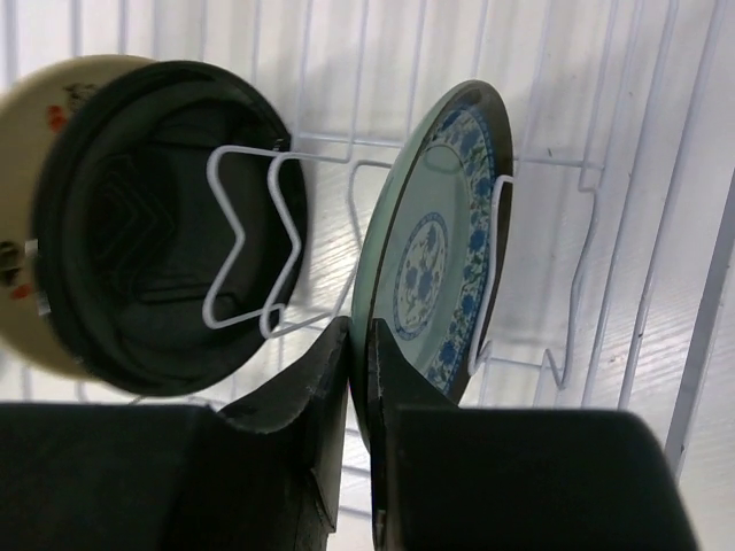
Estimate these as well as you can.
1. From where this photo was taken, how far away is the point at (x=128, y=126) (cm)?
That's 17.2cm.
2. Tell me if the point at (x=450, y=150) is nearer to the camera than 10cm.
No.
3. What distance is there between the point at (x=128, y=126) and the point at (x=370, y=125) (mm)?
Looks like 134mm.
